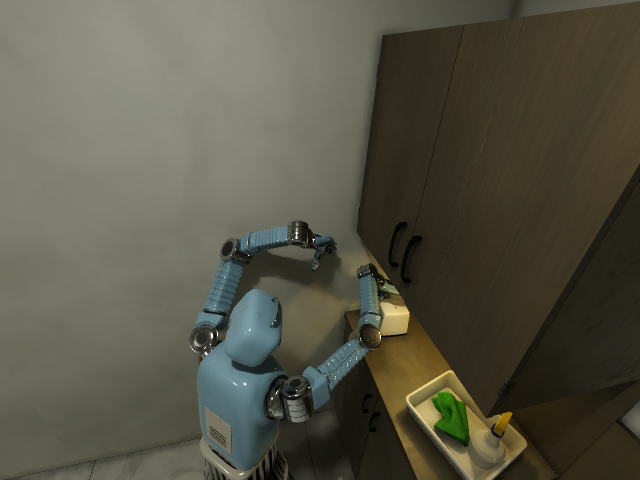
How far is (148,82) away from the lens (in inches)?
34.87

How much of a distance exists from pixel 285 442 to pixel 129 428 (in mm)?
878

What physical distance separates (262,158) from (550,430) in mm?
1335

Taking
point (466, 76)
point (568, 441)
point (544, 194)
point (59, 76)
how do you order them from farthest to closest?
point (568, 441) > point (59, 76) > point (466, 76) > point (544, 194)

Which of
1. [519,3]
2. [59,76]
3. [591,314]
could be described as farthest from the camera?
[519,3]

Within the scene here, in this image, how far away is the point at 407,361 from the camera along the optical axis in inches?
52.47

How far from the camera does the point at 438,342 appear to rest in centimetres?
79.6

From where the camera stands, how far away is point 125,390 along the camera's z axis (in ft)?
4.90

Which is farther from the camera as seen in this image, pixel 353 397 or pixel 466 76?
pixel 353 397

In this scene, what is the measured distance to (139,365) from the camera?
1433 mm

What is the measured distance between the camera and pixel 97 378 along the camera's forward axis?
141.3 centimetres

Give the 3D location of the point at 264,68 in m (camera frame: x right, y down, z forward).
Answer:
(-0.172, -0.533, 0.937)

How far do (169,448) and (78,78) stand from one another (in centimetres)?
194.4

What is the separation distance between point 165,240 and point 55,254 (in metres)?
0.37

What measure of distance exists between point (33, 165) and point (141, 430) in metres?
1.50

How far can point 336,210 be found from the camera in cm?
125.7

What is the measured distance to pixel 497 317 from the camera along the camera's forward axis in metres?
0.60

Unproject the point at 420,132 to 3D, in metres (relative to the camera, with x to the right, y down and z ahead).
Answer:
(0.267, -0.286, 0.803)

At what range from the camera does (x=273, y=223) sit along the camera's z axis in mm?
1219

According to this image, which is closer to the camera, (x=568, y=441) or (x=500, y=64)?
(x=500, y=64)

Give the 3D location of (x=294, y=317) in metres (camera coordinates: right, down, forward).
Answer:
(-0.128, 0.389, 1.515)

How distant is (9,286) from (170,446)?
129.3cm
